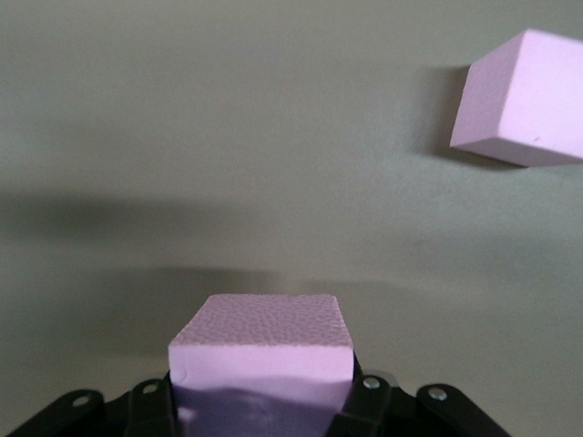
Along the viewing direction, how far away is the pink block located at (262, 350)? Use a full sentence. The camera sees the pink block located at (262, 350) at a depth of 11.7cm.
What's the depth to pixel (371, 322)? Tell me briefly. Pixel (371, 322) is at a depth of 26.8cm.
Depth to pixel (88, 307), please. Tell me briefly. The estimated depth of pixel (88, 307) from the camera is 26.9cm.
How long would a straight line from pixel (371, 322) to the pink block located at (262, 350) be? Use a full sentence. From pixel (371, 322) to the pink block located at (262, 350) it is 17.0cm.
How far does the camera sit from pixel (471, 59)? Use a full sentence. The distance from the camera to pixel (471, 59) comes out to 24.8cm.
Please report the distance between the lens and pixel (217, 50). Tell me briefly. Pixel (217, 50) sits 24.9cm from the camera.
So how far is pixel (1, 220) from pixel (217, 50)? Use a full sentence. A straight line from pixel (1, 220) to pixel (217, 50) would be 20.5cm long.
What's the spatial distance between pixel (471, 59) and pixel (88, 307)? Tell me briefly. distance from pixel (471, 59) to pixel (88, 307) is roughly 33.7cm
